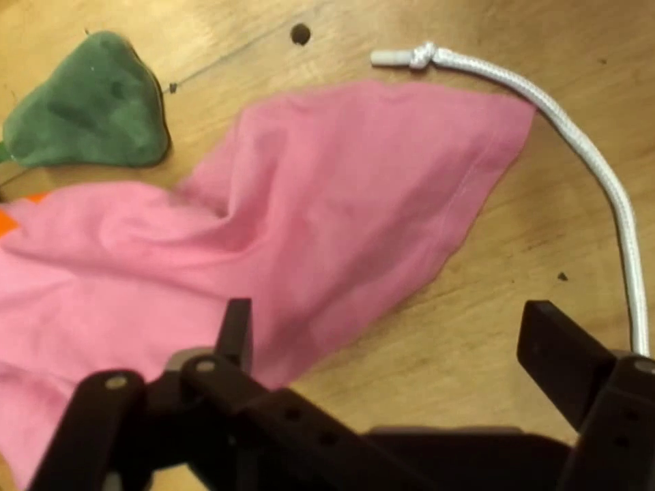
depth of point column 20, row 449 0.213 m.
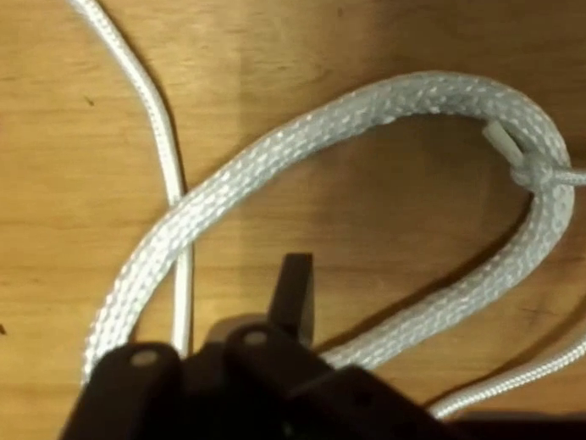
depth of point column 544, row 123 0.194 m.
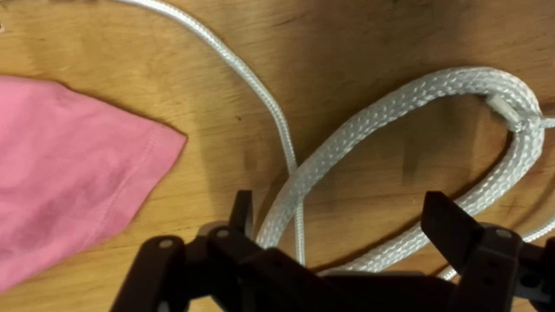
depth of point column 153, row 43 0.165 m.
